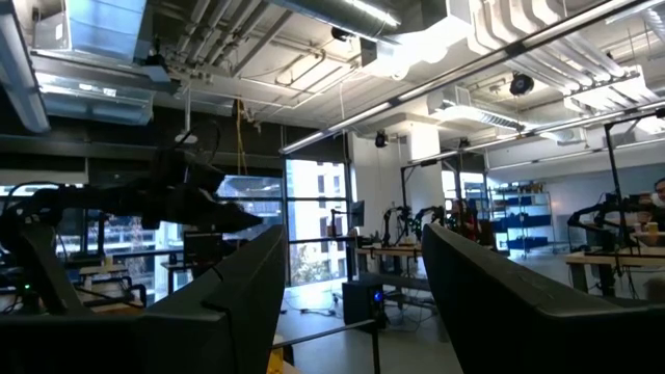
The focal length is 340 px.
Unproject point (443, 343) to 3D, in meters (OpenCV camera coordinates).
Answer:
(0.958, 1.335, 2.856)

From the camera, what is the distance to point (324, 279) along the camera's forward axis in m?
4.634

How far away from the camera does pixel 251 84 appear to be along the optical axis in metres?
3.683

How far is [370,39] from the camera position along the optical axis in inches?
96.77

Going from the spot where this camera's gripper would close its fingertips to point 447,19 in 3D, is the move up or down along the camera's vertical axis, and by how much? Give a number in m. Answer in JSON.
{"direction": "up", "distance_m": 1.086}

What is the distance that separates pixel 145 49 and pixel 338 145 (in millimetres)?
2819

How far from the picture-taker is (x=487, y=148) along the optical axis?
15.397 feet

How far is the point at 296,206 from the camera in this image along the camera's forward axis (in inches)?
186.15

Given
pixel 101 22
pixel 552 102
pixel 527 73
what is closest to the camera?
pixel 101 22

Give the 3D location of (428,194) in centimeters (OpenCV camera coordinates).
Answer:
(137.6, 12.1, 474.0)

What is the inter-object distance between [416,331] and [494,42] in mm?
2569

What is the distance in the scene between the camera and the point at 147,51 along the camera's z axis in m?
2.717

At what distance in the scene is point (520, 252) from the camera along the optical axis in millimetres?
4298

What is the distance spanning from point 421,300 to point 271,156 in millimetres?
2664

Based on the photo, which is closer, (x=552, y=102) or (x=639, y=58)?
(x=639, y=58)

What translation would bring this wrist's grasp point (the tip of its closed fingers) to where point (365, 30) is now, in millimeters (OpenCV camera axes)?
(225, -1065, 2163)

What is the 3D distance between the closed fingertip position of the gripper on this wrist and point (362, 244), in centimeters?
414.4

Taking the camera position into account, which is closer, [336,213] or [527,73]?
[527,73]

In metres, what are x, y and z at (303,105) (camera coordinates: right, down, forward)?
(-0.329, -1.008, 4.241)

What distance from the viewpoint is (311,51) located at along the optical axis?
3.205 meters

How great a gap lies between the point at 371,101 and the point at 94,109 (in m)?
3.024

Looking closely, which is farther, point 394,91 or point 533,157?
point 533,157

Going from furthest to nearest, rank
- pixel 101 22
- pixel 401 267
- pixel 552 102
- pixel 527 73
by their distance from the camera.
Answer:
pixel 552 102 → pixel 401 267 → pixel 527 73 → pixel 101 22

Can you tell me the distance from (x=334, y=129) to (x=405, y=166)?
119.3cm

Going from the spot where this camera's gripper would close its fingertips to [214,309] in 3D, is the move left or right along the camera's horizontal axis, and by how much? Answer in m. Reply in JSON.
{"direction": "left", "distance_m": 0.031}

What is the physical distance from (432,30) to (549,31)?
90.1 centimetres

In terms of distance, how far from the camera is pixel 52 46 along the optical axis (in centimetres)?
241.2
